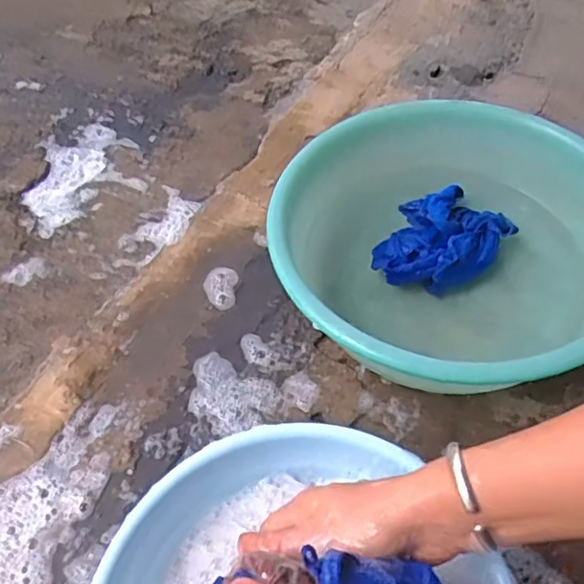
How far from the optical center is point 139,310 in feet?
2.192

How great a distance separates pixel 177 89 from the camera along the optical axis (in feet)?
3.157

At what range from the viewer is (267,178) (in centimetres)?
78.4

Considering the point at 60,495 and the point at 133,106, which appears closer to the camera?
the point at 60,495

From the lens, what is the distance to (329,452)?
47.1cm

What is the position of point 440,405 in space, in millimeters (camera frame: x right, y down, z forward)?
(145, 110, 578)

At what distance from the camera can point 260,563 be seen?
0.323m

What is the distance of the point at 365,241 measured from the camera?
2.146ft

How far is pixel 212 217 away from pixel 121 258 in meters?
0.123

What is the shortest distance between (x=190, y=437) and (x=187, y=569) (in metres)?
0.146

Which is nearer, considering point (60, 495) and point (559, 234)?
point (60, 495)

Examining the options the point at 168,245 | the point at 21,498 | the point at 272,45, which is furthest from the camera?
the point at 272,45

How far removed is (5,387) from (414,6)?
2.900 feet

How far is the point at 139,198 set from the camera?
0.788 meters

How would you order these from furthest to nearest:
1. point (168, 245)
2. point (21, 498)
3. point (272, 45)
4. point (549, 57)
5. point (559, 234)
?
point (272, 45) → point (549, 57) → point (168, 245) → point (559, 234) → point (21, 498)

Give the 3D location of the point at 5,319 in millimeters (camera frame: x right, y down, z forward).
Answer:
(-329, 32, 684)

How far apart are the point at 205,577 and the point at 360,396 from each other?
22.4 centimetres

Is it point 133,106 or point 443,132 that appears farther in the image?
point 133,106

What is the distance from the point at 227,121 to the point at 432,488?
679 millimetres

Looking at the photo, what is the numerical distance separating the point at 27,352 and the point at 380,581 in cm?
48.2

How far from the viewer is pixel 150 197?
2.588 feet

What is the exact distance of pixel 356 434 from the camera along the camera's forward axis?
18.10 inches

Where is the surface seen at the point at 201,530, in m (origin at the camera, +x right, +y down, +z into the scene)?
(-0.071, 0.189, 0.470)
